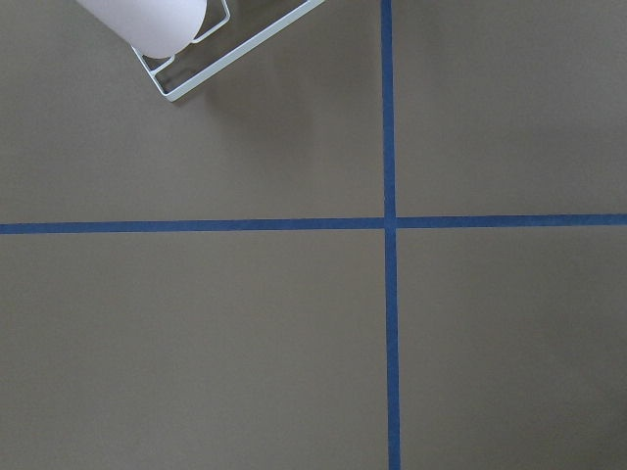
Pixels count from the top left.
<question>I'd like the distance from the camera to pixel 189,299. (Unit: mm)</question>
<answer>about 415 millimetres</answer>
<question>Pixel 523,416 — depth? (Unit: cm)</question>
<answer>about 37.8 centimetres</answer>
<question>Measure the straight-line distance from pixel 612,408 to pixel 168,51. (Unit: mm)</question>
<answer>about 455 millimetres</answer>
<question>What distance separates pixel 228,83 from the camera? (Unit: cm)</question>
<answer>about 42.8 centimetres</answer>
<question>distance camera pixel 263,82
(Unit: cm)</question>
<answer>about 42.5 centimetres</answer>
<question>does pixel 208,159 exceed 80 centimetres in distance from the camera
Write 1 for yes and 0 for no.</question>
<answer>0</answer>
